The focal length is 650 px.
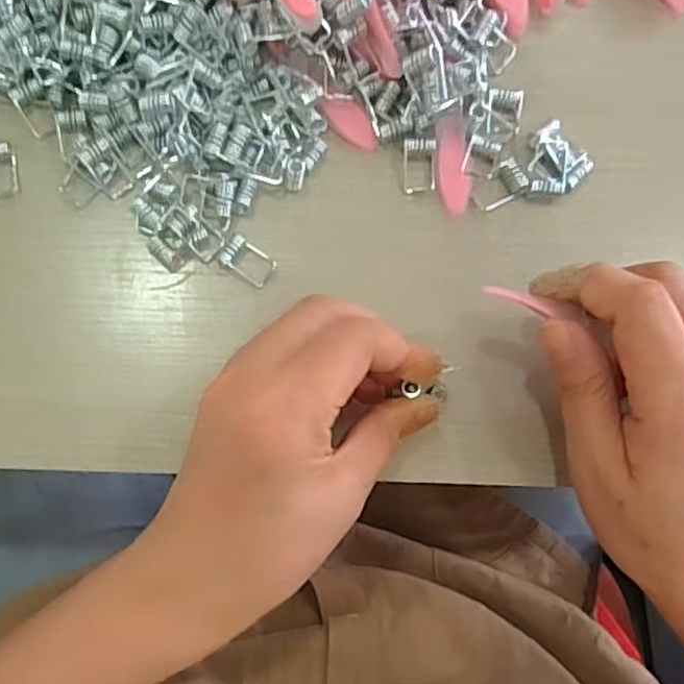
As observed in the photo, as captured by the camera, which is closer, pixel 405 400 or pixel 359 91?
pixel 405 400

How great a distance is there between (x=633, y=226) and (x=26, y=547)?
37.1 cm

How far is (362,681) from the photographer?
0.287 metres

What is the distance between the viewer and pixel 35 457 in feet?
0.853

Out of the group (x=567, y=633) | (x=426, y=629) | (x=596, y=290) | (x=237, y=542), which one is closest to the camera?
(x=237, y=542)

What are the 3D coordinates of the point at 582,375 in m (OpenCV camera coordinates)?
(0.082, 0.014, 0.239)

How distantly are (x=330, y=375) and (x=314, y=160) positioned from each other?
120 mm

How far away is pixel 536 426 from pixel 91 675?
0.199 metres

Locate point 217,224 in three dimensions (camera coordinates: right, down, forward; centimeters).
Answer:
(-5.5, -4.8, 28.5)

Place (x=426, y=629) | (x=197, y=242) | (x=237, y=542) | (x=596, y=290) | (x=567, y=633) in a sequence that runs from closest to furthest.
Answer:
(x=237, y=542) < (x=596, y=290) < (x=197, y=242) < (x=426, y=629) < (x=567, y=633)

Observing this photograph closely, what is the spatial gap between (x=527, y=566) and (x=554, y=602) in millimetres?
29

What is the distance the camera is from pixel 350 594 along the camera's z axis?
0.332 m

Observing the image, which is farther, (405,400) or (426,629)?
(426,629)

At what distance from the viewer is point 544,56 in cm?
31.4

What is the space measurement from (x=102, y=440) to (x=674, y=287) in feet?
0.722

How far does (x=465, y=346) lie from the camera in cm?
28.3

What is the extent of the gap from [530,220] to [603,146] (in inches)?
1.83

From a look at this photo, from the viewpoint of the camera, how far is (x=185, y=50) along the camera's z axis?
11.12 inches

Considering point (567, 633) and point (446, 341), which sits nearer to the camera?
point (446, 341)

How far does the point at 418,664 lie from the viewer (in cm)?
30.0

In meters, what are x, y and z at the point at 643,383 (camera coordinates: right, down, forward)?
(0.096, 0.016, 0.223)

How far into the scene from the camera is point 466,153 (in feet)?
0.963

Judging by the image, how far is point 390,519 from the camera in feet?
1.350
